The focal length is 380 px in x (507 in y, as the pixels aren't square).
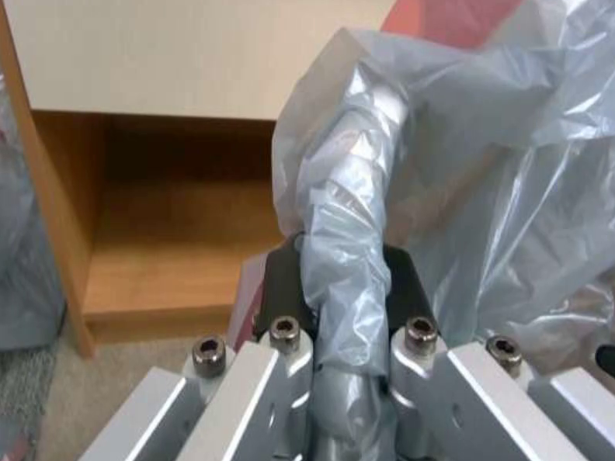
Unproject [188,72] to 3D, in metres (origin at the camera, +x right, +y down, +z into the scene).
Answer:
(-0.095, -0.095, 0.304)

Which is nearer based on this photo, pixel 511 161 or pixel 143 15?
pixel 511 161

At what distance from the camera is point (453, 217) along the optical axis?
0.14 metres

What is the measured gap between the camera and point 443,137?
115 millimetres

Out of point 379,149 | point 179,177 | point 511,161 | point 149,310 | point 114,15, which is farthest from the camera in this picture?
point 179,177

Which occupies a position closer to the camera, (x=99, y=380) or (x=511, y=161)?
(x=511, y=161)

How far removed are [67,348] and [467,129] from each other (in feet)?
1.69

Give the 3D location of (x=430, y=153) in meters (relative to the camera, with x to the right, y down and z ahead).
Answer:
(0.038, -0.018, 0.120)

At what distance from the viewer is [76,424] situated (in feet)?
1.40

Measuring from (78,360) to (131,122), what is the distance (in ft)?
1.06

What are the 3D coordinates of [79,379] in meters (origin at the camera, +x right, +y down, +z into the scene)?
(-0.275, 0.135, 0.453)

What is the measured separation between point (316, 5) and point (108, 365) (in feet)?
1.31

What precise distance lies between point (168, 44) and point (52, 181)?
15.5 cm

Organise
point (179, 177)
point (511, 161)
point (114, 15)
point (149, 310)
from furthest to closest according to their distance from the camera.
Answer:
point (179, 177)
point (149, 310)
point (114, 15)
point (511, 161)

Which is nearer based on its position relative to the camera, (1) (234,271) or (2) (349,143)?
(2) (349,143)

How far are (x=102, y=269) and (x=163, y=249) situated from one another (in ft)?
0.25

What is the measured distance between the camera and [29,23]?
0.848 ft

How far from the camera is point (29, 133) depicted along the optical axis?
30.1cm

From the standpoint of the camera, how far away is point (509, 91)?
0.341 feet

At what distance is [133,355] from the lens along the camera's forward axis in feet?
1.58

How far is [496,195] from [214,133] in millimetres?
615

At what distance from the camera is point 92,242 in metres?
0.47

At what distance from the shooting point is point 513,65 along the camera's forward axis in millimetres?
103
